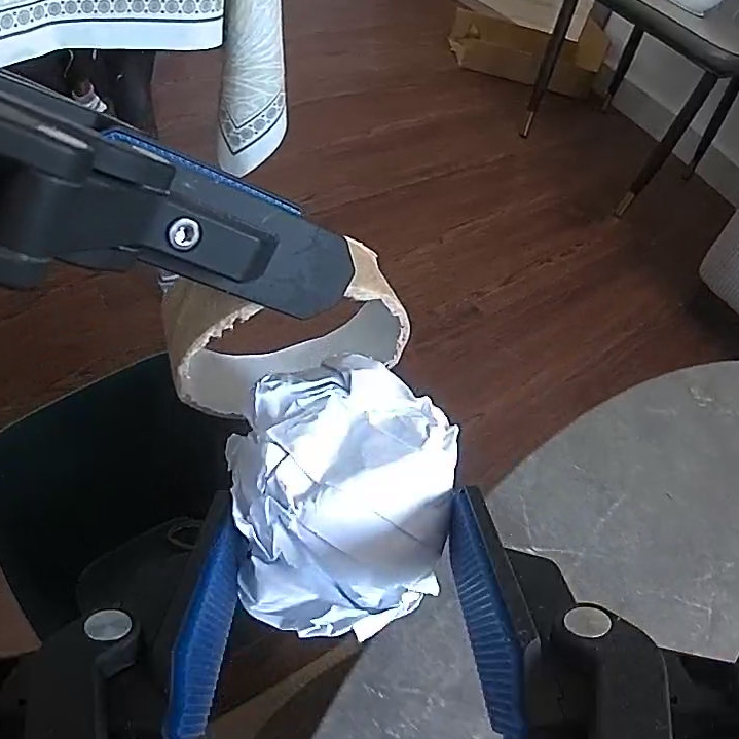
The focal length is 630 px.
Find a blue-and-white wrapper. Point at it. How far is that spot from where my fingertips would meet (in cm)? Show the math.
Where the fingertips would meet: at (351, 513), depth ≈ 12.9 cm
Blue-and-white wrapper: at (344, 465), depth ≈ 11.3 cm
Ahead = object depth - fingertip depth = 11.3 - 12.9 = -1.6 cm
Right of the fingertips ≈ -0.1 cm
Down from the fingertips ≈ -1.4 cm
Total distance = √(ahead² + right² + down²) = √((-1.6)² + (-0.1)² + (-1.4)²) = 2.1 cm
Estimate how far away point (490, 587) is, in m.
0.089
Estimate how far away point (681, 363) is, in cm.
98.4
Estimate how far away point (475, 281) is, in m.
1.003
